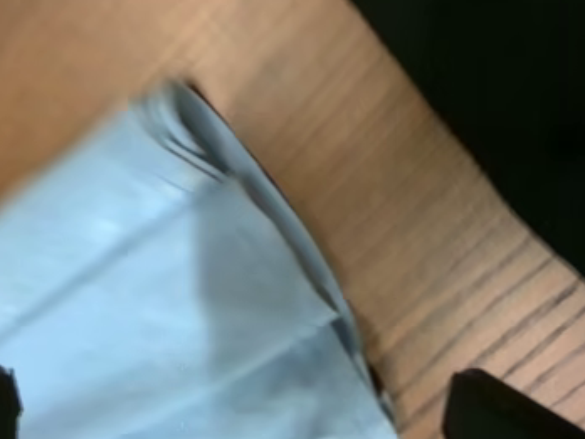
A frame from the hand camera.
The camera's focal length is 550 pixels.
[request] left or right to line up w/ the black garment at (569,10)?
[reply] Right.
[request] How far ahead, along the approach direction, is the black garment at (569,10) from the gripper fingers? Round it.
[reply] 3 in.
[request] For the black garment at (569,10), give the up-or-down offset from the gripper's boresight in the wrist image. Round it.
[reply] Up: 2 in.
